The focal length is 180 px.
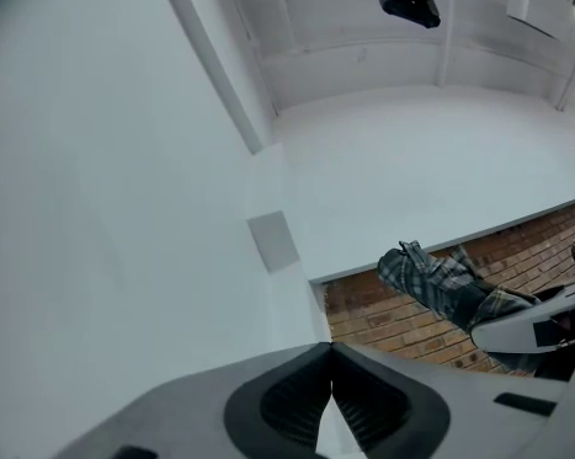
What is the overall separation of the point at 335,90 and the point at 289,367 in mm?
2103

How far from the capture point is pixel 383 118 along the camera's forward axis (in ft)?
3.859

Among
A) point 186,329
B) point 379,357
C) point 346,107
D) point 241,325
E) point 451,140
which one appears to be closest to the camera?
point 379,357

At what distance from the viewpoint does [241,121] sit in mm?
883

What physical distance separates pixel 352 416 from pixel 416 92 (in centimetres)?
221.8

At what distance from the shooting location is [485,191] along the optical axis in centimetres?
63.3

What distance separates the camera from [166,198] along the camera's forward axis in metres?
0.395

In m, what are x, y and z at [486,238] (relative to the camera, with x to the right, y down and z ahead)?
(1.047, 0.015, 0.639)

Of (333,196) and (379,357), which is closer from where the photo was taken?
(379,357)

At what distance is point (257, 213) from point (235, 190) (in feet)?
0.419

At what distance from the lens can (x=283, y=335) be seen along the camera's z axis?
0.616 metres

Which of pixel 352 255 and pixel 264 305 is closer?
pixel 264 305

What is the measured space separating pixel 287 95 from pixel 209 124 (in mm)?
1331

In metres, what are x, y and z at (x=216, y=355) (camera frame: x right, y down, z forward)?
(-0.169, 0.269, 0.356)

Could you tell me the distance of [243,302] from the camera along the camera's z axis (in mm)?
540

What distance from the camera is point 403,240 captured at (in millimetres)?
683

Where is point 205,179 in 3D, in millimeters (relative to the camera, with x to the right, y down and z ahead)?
(-251, -154, 559)

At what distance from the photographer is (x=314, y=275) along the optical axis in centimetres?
74.8

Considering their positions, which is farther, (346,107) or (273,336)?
(346,107)

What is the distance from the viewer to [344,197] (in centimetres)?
89.8

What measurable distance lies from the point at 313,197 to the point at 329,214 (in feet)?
0.480

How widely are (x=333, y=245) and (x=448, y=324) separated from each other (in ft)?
2.101

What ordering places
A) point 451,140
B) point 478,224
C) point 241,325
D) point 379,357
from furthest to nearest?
1. point 451,140
2. point 478,224
3. point 241,325
4. point 379,357
